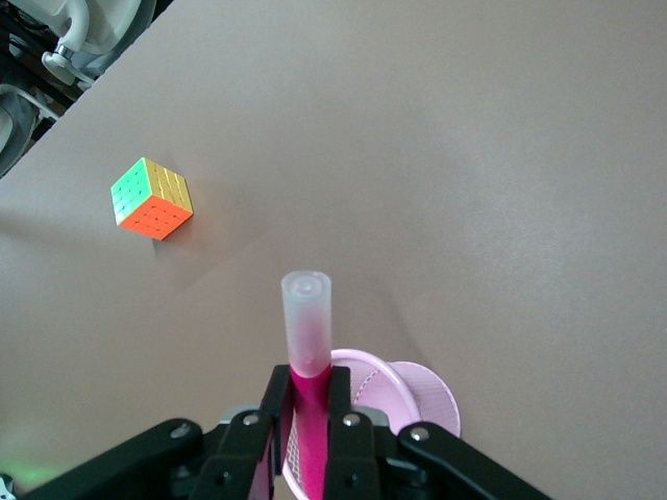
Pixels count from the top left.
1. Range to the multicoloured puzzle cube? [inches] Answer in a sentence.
It's about 16.8 inches away.
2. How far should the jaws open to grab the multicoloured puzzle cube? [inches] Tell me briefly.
Somewhere near 3.2 inches.
